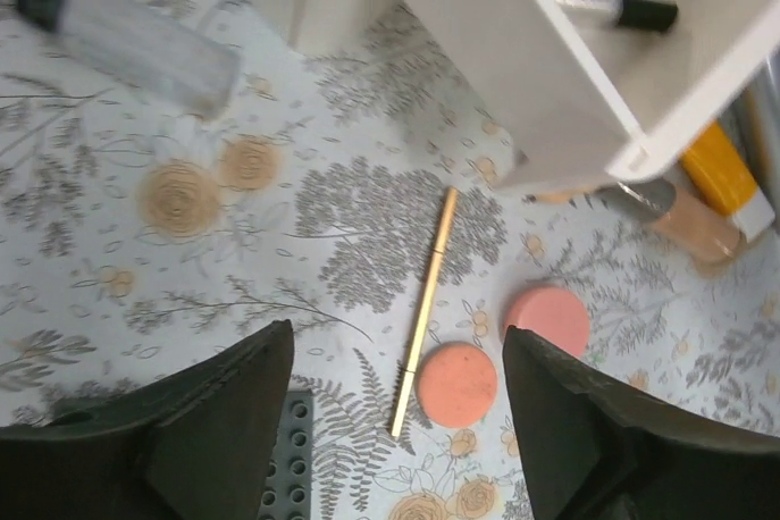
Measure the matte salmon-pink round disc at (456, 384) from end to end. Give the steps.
Real size ≈ 5.3 cm
Edge pixels: (456, 343), (456, 427)
Size in the image = 427 - 343 = 84 px
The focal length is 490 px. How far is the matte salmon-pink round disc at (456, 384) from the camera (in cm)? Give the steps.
Distance from the camera = focal length * real size / size in the image = 490 * 5.3 / 84 = 30.9 cm
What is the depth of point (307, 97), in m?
0.271
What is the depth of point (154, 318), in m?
0.255
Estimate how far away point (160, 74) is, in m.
0.223
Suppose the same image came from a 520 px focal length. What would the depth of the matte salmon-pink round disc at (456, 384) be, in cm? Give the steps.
Distance from the camera = focal length * real size / size in the image = 520 * 5.3 / 84 = 32.8 cm
